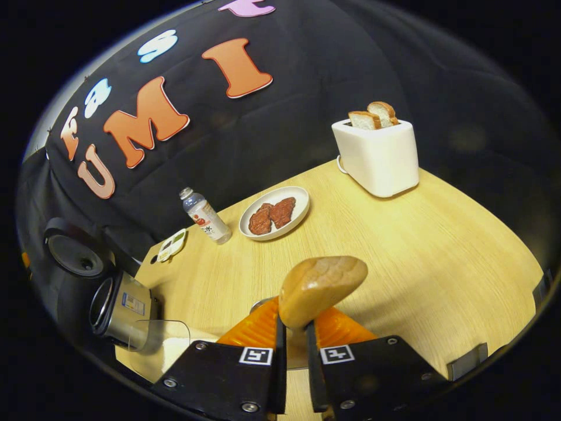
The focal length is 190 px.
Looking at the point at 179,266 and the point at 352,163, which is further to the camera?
the point at 179,266

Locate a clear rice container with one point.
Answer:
[160,345]

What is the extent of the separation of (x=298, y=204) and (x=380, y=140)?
27.3cm

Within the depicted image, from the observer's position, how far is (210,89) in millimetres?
478

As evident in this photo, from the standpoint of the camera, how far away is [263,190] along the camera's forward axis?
0.69 metres

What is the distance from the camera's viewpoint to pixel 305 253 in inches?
13.38

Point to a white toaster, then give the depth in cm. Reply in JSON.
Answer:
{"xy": [379, 155], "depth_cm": 29.2}

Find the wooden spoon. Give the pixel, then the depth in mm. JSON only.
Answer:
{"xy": [324, 285], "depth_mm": 70}

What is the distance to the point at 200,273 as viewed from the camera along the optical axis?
43.5 centimetres

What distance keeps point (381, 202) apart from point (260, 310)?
348mm

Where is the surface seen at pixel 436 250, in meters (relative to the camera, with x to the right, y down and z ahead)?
(0.236, 0.067, 0.205)

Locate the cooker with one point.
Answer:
[113, 304]

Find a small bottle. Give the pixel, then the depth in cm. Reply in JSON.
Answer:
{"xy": [205, 223], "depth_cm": 46.6}

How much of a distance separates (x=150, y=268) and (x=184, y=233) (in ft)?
0.81

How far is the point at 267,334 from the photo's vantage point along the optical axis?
0.08 meters

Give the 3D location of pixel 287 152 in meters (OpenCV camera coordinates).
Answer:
(0.023, -0.240, 0.652)

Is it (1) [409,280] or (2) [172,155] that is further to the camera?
(2) [172,155]

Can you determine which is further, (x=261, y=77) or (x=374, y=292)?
(x=261, y=77)

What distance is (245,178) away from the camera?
69.6cm

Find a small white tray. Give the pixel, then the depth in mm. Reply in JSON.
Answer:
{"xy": [172, 244], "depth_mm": 650}

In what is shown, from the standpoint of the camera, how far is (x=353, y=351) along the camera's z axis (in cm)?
5.7

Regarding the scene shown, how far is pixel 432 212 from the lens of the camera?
0.26 meters

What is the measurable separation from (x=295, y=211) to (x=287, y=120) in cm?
37.8
